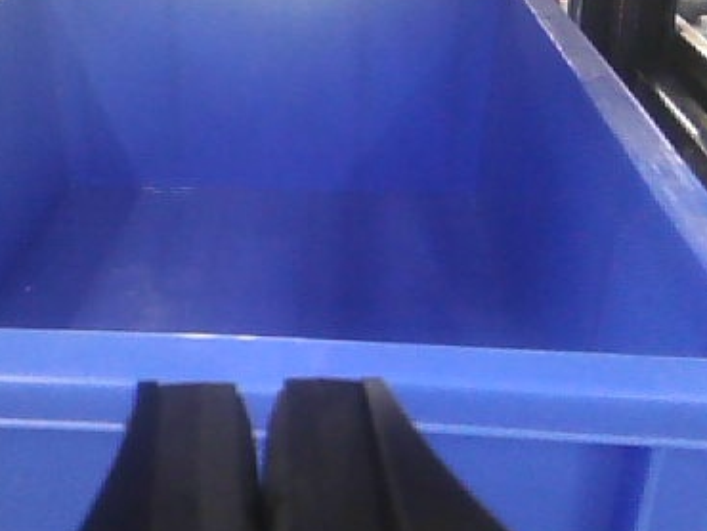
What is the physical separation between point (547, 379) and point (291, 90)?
18.94 inches

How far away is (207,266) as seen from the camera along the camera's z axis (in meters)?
0.610

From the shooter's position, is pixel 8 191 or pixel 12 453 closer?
pixel 12 453

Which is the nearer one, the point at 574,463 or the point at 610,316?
the point at 574,463

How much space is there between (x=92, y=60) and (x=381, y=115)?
8.50 inches

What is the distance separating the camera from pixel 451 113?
695mm

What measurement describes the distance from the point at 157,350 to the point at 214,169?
0.481 metres

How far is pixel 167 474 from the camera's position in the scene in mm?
92

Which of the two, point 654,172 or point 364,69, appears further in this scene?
point 364,69

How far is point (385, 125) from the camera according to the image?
2.291 ft

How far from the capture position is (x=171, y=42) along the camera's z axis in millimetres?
669

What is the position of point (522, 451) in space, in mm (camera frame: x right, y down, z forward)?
(43, 47, 254)

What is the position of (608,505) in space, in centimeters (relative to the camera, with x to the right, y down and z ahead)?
(6.6, 6.3, 26.5)

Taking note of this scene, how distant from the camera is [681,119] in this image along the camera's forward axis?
3.036 feet

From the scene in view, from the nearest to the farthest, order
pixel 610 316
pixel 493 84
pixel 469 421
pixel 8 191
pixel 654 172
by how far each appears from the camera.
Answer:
pixel 469 421 < pixel 654 172 < pixel 610 316 < pixel 8 191 < pixel 493 84

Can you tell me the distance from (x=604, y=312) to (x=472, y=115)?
32.8cm

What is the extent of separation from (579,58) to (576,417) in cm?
27.2

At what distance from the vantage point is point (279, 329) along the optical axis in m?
0.549

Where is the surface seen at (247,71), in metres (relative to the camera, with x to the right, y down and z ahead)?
(-0.077, -0.142, 0.680)

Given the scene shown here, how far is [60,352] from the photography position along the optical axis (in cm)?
24.0

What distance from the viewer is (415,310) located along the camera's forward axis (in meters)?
0.572

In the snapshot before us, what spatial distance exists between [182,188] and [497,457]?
19.52 inches

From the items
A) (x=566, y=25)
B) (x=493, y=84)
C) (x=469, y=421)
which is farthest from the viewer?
(x=493, y=84)
